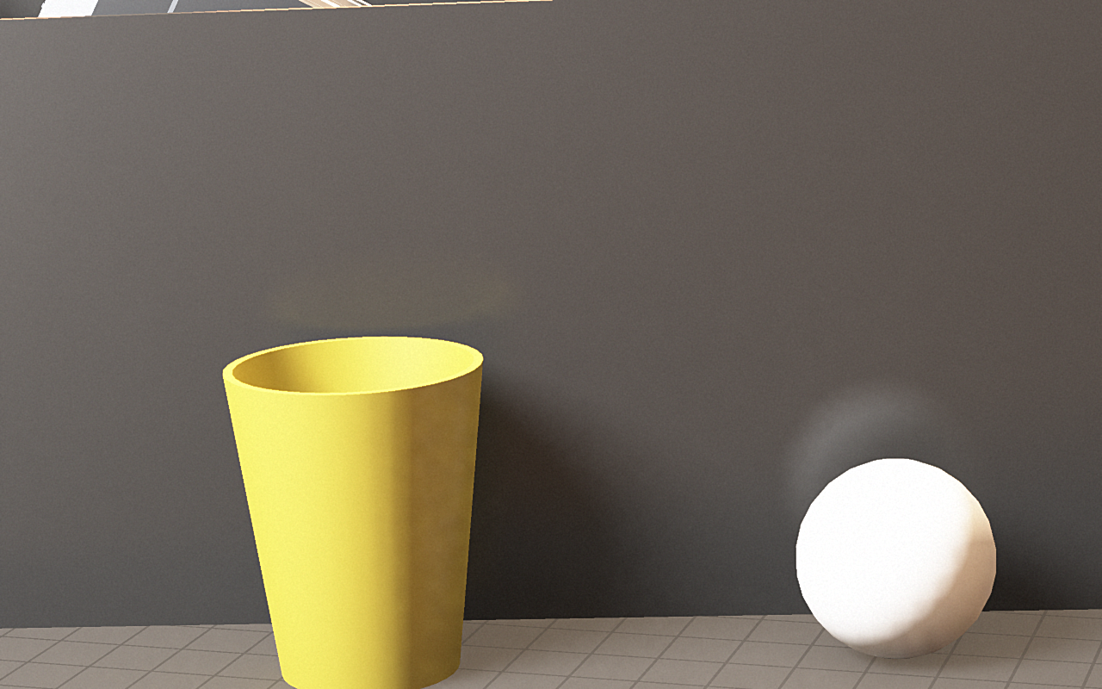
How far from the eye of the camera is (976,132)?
0.953 metres

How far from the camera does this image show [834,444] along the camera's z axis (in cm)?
98.0

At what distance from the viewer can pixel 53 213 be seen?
98.3 centimetres

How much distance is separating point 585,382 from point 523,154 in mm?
83

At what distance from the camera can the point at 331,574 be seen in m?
0.915

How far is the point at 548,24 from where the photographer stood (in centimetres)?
95.6

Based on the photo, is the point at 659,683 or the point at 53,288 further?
the point at 53,288

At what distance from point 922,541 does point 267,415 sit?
21.6 centimetres

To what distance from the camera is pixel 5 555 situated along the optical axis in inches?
39.85

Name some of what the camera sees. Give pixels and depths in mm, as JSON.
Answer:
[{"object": "cup", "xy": [361, 503], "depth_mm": 906}]

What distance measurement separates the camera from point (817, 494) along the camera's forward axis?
98.4cm

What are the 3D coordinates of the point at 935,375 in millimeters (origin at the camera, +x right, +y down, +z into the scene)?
(133, 11, 972)

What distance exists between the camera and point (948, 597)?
35.91 inches

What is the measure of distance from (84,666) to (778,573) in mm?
245

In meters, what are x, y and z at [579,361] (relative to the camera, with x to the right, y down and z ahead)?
(0.010, 0.006, 0.980)

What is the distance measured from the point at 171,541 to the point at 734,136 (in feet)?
0.816
